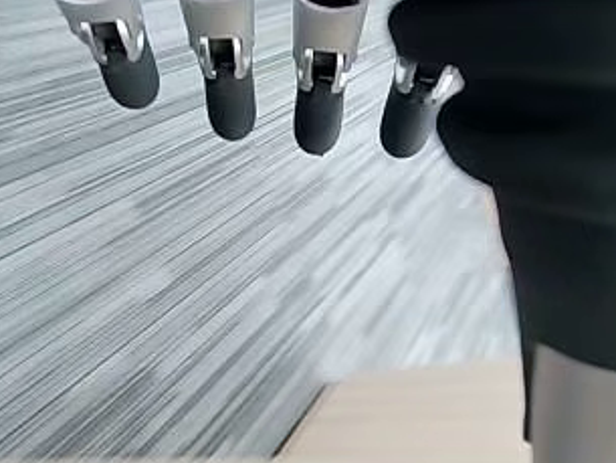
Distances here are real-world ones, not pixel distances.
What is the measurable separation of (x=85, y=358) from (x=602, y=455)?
812 millimetres

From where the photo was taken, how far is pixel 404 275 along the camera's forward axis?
1690 mm

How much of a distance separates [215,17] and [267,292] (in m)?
1.038

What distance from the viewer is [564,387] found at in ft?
0.242

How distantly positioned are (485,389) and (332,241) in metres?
0.531

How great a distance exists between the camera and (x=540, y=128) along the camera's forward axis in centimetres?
6.2

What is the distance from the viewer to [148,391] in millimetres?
877

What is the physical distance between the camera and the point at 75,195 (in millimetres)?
856

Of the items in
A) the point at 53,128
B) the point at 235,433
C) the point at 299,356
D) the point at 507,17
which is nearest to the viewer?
the point at 507,17

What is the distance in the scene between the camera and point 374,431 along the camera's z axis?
0.993 meters

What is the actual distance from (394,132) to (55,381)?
71.1 centimetres

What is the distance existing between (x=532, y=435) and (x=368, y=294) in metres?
1.427

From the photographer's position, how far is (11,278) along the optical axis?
0.746 m

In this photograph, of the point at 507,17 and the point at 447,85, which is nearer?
the point at 507,17

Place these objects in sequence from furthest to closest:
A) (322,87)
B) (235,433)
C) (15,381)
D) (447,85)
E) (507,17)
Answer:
(235,433)
(15,381)
(322,87)
(447,85)
(507,17)

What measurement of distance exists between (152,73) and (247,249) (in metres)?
0.983

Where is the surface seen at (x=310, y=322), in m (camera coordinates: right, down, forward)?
(0.003, 0.183, 1.266)

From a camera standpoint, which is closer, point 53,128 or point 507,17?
point 507,17

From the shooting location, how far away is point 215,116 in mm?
194

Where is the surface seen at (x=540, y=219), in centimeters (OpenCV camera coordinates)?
(2.3, -0.1, 6.6)

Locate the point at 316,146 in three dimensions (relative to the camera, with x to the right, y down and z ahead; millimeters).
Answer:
(2, -26, 203)

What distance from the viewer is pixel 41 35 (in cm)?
87.7

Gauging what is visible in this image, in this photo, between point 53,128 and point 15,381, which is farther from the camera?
point 53,128
